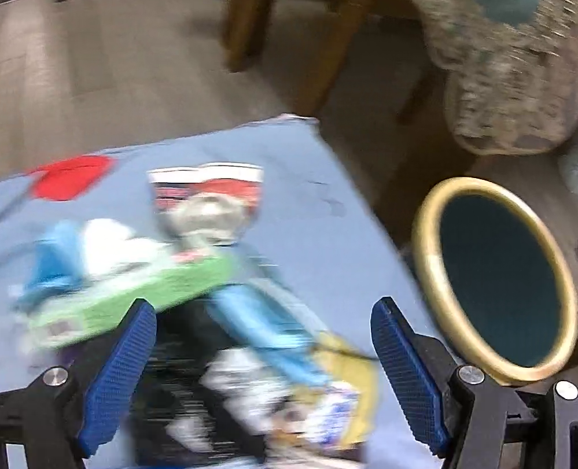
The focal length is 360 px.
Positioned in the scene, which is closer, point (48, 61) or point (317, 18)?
point (48, 61)

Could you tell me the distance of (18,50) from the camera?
0.722 m

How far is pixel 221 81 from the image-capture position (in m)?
0.825

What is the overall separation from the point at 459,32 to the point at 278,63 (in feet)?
2.146

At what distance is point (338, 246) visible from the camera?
331 mm

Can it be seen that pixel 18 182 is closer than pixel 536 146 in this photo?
Yes

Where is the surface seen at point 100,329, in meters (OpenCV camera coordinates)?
(-0.108, 0.057, 0.181)

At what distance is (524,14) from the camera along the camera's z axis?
0.949ft

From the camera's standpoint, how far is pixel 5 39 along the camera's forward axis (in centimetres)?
73.8

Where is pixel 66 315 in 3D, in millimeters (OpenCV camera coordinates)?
(-128, 49, 175)

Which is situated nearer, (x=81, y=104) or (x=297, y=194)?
(x=297, y=194)

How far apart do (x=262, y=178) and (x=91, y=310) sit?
217 millimetres

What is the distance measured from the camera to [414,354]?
8.4cm

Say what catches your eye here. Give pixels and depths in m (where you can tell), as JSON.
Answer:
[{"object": "black printed wrapper", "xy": [181, 393], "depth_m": 0.169}, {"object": "green flat packet", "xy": [129, 295]}, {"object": "red-and-white crumpled wrapper", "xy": [205, 196], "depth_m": 0.283}]

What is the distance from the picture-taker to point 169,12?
3.258ft

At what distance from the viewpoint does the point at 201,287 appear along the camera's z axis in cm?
20.4

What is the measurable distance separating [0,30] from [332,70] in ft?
3.734

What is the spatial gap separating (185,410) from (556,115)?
0.495 m
